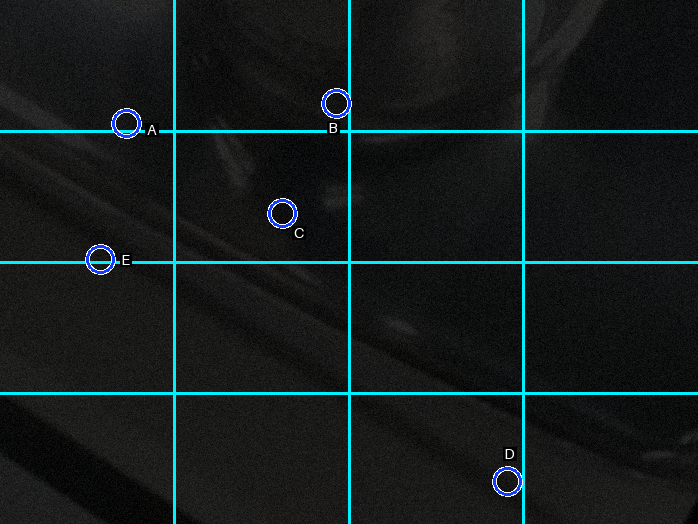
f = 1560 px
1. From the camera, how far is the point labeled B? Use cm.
18.8 centimeters
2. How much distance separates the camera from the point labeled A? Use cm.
18.2 centimeters
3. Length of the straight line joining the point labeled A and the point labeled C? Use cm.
2.1 centimeters
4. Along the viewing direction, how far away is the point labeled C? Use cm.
18.1 centimeters
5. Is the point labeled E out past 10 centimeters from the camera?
yes
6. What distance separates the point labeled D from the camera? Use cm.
18.5 centimeters
